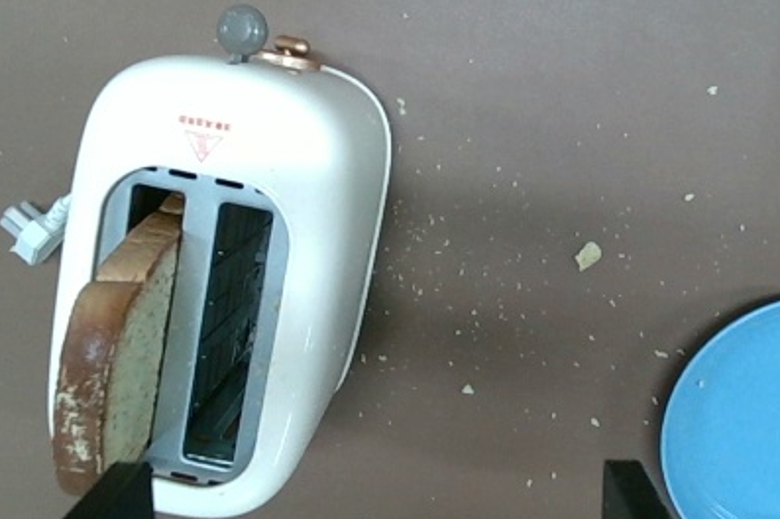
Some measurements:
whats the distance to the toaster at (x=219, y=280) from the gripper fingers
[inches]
About 8.8 inches
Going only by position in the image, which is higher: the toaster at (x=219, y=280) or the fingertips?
The toaster at (x=219, y=280)
